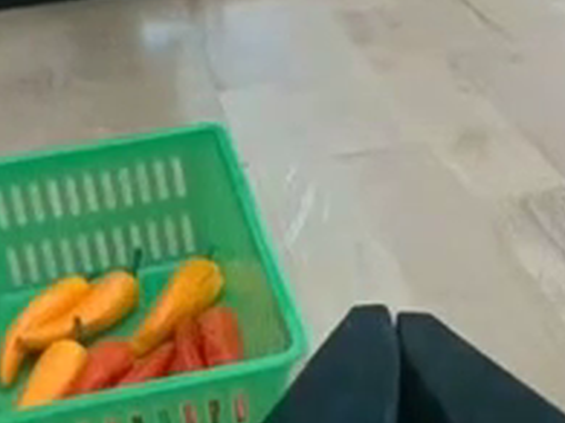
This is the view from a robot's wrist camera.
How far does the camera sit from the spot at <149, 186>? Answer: Roughly 14.8 inches.
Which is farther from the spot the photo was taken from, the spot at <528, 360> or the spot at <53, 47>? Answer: The spot at <53, 47> is the more distant one.
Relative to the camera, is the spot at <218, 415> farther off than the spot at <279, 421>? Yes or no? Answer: Yes
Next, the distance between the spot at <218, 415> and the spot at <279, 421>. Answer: Close to 7.9 inches.
